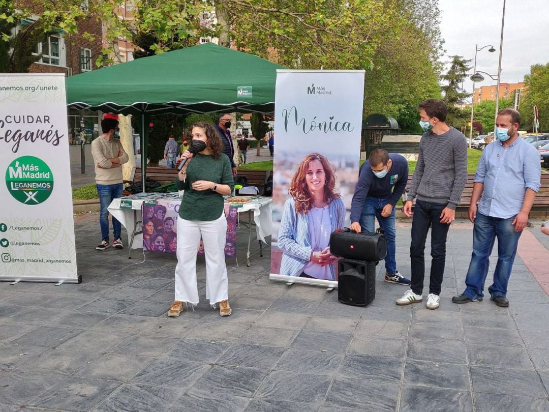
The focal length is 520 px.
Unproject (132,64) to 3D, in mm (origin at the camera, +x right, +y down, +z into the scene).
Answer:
(-2187, -2179, 7938)

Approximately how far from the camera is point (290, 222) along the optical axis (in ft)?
18.9

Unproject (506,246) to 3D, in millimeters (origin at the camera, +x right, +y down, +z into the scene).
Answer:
(2231, 389, 4957)

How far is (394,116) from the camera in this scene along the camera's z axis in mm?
38594

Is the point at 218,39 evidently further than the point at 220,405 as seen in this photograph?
Yes

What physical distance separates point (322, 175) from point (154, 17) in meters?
6.46

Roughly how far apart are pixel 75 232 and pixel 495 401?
7517 millimetres

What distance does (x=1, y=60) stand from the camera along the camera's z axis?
47.1 ft

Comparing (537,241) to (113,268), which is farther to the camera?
(537,241)

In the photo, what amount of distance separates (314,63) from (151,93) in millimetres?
8119

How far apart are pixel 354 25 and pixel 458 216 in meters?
5.67

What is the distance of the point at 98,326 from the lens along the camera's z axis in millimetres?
4605

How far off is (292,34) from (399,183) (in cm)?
853

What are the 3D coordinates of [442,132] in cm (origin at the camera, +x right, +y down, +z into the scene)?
(158, -69, 486)

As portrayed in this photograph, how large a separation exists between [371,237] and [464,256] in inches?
117

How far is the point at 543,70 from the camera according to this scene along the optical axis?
2601 inches

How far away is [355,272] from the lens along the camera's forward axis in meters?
5.18

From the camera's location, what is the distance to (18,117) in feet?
18.5

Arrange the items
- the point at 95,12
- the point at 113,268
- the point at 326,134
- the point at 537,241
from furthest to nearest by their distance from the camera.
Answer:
1. the point at 95,12
2. the point at 537,241
3. the point at 113,268
4. the point at 326,134

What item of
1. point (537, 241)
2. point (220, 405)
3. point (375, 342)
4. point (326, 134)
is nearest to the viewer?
point (220, 405)

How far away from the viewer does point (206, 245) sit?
4719 mm

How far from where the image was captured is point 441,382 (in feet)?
11.6
